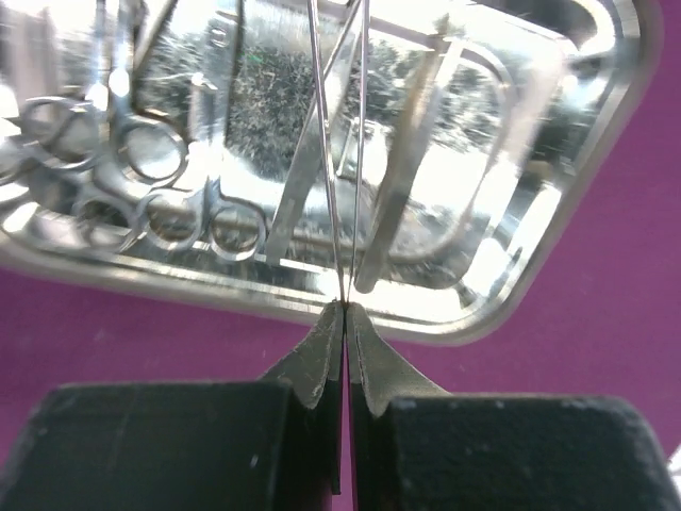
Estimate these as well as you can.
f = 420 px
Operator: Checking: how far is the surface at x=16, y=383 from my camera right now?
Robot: I'd say 21.5 centimeters.
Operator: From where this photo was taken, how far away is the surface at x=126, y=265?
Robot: Somewhere near 18.4 centimeters.
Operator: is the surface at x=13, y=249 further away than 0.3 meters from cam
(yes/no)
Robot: no
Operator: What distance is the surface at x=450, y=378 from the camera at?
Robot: 23.8 centimeters, roughly.
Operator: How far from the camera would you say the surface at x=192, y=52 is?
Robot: Depth: 14.6 centimeters.
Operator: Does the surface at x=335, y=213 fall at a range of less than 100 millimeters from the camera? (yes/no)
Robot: no
